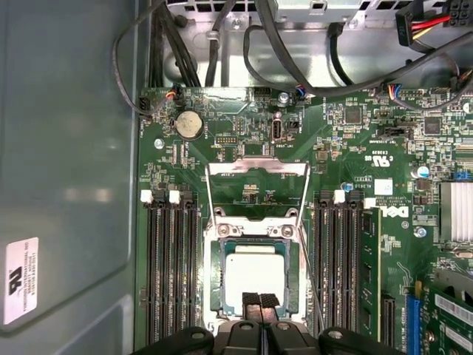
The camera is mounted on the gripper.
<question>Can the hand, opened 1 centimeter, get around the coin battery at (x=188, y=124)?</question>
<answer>nope</answer>
